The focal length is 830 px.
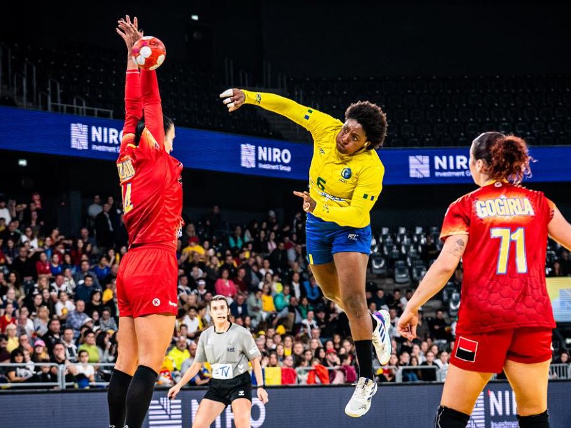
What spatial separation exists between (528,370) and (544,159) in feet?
68.9

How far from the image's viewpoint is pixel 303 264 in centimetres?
2209

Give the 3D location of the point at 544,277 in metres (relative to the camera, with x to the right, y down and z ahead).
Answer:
(1.50, 0.37, 4.82)

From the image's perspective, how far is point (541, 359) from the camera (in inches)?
183

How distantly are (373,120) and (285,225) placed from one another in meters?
16.6

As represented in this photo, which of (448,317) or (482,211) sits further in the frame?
(448,317)

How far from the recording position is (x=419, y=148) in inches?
962

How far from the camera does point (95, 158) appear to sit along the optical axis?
20023 millimetres

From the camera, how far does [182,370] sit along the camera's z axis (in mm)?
14404

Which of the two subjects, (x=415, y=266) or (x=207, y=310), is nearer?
(x=207, y=310)

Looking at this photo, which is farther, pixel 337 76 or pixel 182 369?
pixel 337 76

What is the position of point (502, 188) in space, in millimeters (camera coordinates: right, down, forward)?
(1261, -151, 4822)

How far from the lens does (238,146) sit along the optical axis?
22.3 meters

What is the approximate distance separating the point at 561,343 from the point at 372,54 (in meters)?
12.4

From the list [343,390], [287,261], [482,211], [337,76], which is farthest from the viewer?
[337,76]

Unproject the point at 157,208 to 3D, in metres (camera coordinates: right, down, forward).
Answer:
(-0.86, -0.04, 5.61)

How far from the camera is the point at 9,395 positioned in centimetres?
1139

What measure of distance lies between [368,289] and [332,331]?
2.89 m

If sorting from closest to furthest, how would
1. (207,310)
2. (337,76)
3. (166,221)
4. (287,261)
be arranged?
(166,221) < (207,310) < (287,261) < (337,76)

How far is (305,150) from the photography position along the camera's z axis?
2368 cm

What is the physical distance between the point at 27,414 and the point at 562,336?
18.0 m

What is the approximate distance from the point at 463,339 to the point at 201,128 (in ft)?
60.2

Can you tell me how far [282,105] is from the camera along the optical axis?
7.16 m
